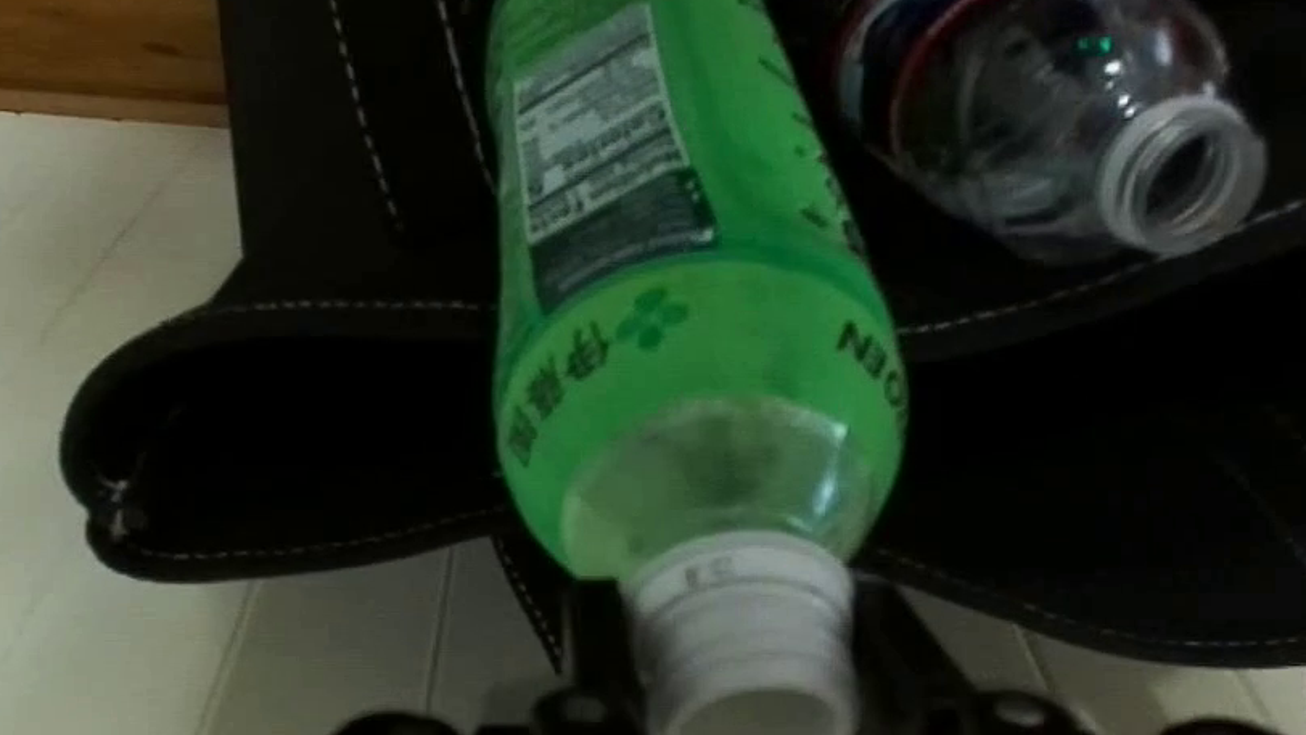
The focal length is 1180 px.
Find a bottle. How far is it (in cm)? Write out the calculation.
Position in the image: (705, 320)
Endpoints: (495, 373), (901, 363)
Size in the image = sqrt((901 - 495)^2 + (373 - 363)^2) = 406 px
True size: about 6.2 cm
Distance = focal length * true size / size in the image = 1180 * 6.2 / 406 = 18.0 cm
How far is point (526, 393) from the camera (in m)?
0.180
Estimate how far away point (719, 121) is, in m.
0.196
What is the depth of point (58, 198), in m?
0.859
